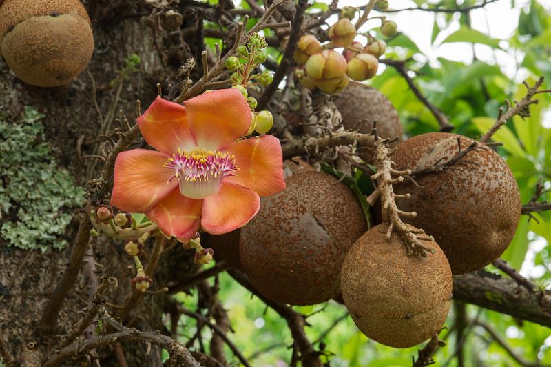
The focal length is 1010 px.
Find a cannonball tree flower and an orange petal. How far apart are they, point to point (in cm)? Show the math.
Cannonball tree flower: at (198, 166), depth: about 70.8 cm
Orange petal: at (140, 180), depth: about 70.6 cm
Offset across the image: about 4.1 cm
Depth offset = 70.8 - 70.6 = 0.2 cm
Straight-line distance = sqrt(offset across the image^2 + depth offset^2) = sqrt(4.1^2 + 0.2^2) = 4.1 cm
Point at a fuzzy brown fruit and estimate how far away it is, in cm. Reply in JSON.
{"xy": [461, 199], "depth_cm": 79.3}
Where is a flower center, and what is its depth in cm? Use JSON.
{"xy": [200, 171], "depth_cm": 71.0}
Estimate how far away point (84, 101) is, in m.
0.969
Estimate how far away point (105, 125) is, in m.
0.969
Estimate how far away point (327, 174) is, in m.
0.850
